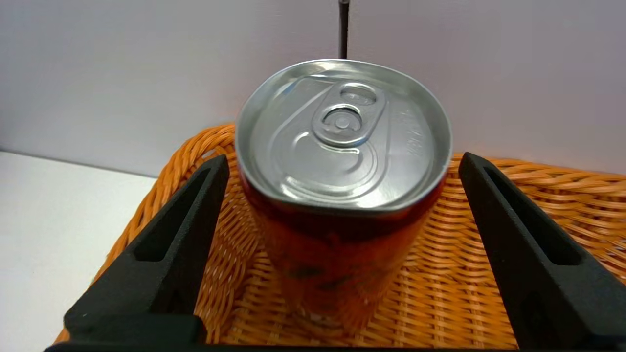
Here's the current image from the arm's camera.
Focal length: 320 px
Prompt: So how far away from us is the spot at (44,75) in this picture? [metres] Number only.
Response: 0.199

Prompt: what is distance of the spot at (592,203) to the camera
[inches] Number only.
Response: 6.2

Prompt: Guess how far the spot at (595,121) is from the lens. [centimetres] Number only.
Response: 14.5

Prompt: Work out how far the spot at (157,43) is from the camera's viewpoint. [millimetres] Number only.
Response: 160

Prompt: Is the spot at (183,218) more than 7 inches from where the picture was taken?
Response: no

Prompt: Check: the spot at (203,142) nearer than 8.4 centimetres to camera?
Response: no

